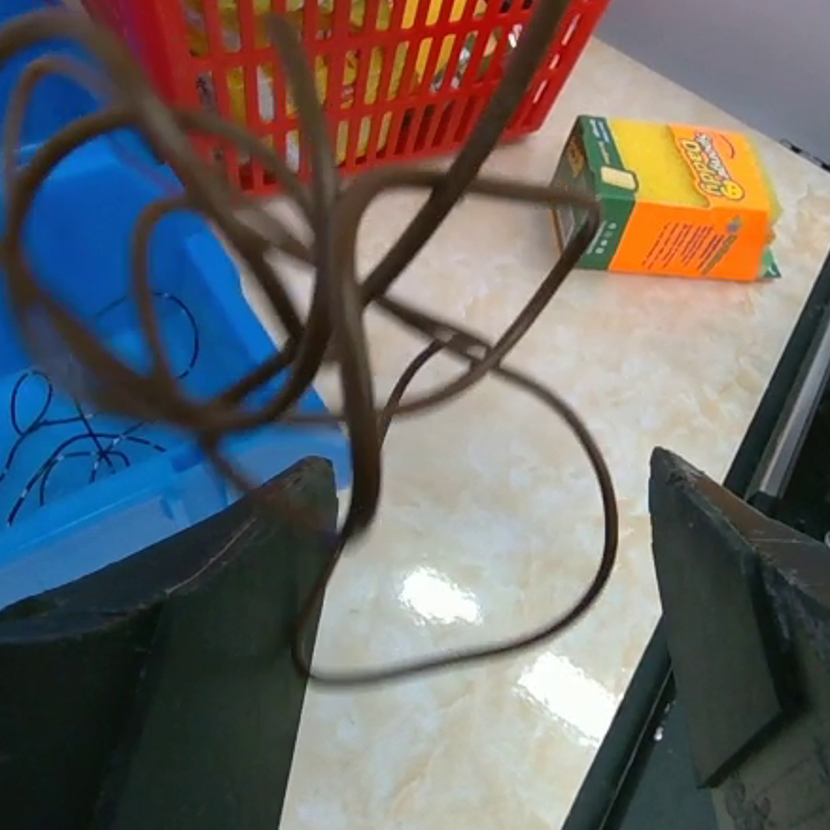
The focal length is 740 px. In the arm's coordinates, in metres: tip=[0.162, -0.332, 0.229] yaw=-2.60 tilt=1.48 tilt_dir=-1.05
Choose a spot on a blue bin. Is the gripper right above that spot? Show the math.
Blue bin: at (31, 490)
Going straight down, the gripper lands at: (386, 694)
Gap right in the picture ≈ -0.168 m
Gap up in the picture ≈ 0.076 m
Picture right, in the arm's axes = (cos(yaw), sin(yaw)) = (cos(-2.60), sin(-2.60)) = (-0.857, -0.516)
Picture up, in the arm's axes = (-sin(yaw), cos(yaw)) = (0.516, -0.857)
Move = gap right × picture right + gap up × picture up = -0.168 × (-0.857, -0.516) + 0.076 × (0.516, -0.857) = (0.183, 0.022) m
Target = tip + move = (0.162, -0.332) + (0.183, 0.022) = (0.345, -0.310) m
Distance to move = √(0.183² + 0.022²) = 0.184 m
Lined up (within 0.02 m)? 0.184 ≥ 0.02, so no
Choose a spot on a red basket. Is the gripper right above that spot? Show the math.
Red basket: at (409, 27)
Going straight down, the gripper lands at: (386, 694)
Gap right in the picture ≈ -0.026 m, after correcting for the viewing angle (in raw pixels, the point is right of the landing spot)
Gap up in the picture ≈ 0.299 m
Picture right, in the arm's axes = (cos(yaw), sin(yaw)) = (cos(-2.60), sin(-2.60)) = (-0.857, -0.516)
Picture up, in the arm's axes = (-sin(yaw), cos(yaw)) = (0.516, -0.857)
Move = gap right × picture right + gap up × picture up = -0.026 × (-0.857, -0.516) + 0.299 × (0.516, -0.857) = (0.177, -0.243) m
Target = tip + move = (0.162, -0.332) + (0.177, -0.243) = (0.339, -0.575) m
Distance to move = √(0.177² + (-0.243)²) = 0.301 m
Lined up (within 0.02 m)? 0.301 ≥ 0.02, so no
